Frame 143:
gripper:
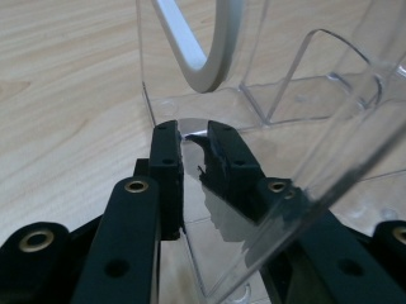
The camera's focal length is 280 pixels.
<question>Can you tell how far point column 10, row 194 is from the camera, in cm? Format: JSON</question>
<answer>{"answer_cm": 14.4}</answer>
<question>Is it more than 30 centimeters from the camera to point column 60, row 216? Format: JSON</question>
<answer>{"answer": false}</answer>
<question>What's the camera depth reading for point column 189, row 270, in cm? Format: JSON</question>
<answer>{"answer_cm": 12.4}</answer>
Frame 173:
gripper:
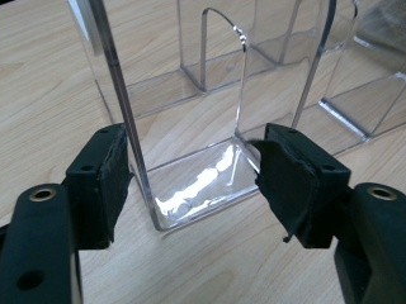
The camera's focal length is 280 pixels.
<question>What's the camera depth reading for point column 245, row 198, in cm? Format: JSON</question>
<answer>{"answer_cm": 17.6}</answer>
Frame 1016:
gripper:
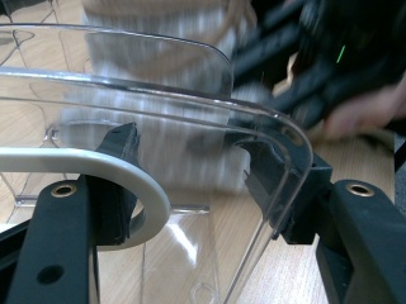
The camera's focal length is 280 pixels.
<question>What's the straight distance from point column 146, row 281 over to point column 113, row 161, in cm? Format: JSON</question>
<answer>{"answer_cm": 11.9}</answer>
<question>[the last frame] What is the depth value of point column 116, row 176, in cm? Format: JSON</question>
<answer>{"answer_cm": 7.7}</answer>
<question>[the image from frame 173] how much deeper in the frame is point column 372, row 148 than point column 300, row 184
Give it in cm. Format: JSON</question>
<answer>{"answer_cm": 12.0}</answer>
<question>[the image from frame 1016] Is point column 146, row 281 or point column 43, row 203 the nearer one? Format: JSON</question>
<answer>{"answer": "point column 43, row 203"}</answer>
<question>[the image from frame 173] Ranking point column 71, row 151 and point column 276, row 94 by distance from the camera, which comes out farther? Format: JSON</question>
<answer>{"answer": "point column 276, row 94"}</answer>
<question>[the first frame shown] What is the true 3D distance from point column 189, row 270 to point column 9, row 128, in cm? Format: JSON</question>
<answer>{"answer_cm": 14.9}</answer>
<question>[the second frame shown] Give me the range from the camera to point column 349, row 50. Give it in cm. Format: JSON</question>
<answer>{"answer_cm": 27.7}</answer>
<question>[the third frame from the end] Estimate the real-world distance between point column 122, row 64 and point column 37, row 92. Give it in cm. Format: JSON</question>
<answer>{"answer_cm": 7.0}</answer>
